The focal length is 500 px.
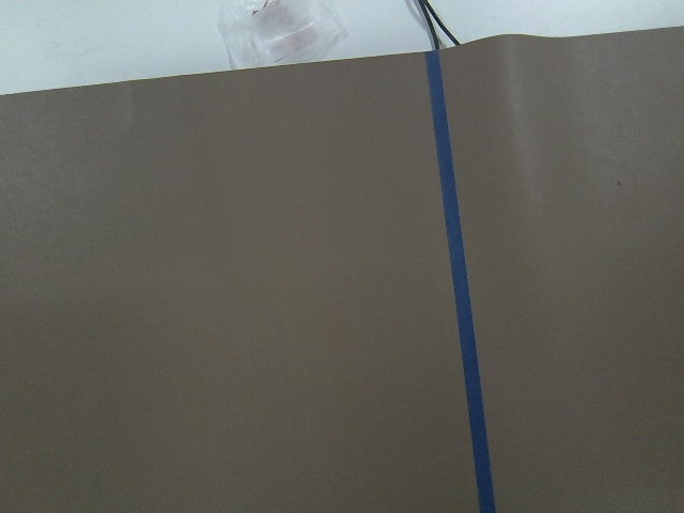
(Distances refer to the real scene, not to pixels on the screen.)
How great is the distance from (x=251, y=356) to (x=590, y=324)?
233 millimetres

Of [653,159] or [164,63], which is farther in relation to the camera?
[164,63]

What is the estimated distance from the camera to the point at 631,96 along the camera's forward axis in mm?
359

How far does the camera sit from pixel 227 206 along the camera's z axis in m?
0.36

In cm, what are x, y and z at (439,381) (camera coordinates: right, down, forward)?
(6.6, 8.3, 33.7)

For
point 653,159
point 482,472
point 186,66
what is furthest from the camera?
point 186,66

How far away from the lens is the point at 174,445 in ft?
1.11

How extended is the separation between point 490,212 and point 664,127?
14.0 cm

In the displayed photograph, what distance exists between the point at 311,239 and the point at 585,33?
351 mm

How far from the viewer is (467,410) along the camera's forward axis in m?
0.33

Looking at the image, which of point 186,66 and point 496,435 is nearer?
point 496,435

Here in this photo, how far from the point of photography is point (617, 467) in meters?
0.32

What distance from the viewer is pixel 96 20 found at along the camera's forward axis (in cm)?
51.1

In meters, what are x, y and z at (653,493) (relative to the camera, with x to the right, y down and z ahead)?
(0.203, 0.153, 0.320)

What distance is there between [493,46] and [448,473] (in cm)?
30.5

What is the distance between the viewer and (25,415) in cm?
34.7

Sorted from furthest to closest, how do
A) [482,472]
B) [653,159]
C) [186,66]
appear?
[186,66] → [653,159] → [482,472]

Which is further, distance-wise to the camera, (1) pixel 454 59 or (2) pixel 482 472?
(1) pixel 454 59

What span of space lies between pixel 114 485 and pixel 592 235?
372mm

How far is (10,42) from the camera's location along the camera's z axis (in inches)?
20.06

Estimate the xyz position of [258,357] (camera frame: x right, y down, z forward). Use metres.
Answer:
(-0.058, 0.069, 0.346)

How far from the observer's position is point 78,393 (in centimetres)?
34.8

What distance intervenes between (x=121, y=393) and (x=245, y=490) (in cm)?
10.9
